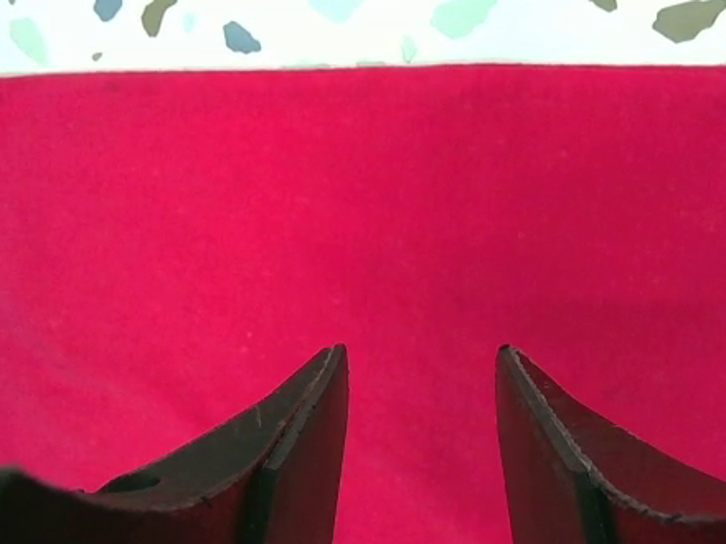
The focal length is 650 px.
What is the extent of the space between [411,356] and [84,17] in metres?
0.174

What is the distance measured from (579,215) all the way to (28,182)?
0.215 m

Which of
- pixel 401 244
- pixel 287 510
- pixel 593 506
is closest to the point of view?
pixel 593 506

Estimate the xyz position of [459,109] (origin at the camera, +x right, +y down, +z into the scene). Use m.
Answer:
(0.030, -0.050, 0.201)

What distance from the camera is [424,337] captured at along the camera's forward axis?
8.54 inches

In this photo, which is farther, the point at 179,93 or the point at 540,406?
the point at 179,93

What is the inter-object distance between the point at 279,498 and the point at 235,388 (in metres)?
0.172

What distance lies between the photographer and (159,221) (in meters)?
0.251

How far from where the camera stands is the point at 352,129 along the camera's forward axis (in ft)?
0.708

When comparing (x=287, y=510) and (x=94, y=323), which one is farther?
(x=94, y=323)

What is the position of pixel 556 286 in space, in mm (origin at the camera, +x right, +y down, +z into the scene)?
(60, 4, 197)

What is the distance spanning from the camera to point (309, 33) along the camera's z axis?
0.218m

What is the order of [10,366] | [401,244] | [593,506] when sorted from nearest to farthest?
[593,506] < [401,244] < [10,366]

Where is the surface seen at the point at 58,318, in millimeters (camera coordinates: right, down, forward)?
(-124, 19, 278)

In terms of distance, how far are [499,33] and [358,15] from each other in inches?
1.83

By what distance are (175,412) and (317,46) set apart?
5.88 inches

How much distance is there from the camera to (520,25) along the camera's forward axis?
0.627ft

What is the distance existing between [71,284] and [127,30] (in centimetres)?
10.2

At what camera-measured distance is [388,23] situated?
0.207 m

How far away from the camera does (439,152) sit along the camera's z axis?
20.5 centimetres

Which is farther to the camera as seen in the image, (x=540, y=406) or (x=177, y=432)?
(x=177, y=432)

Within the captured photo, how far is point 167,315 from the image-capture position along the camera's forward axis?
25.6 cm

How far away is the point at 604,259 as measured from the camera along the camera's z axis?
0.190 meters
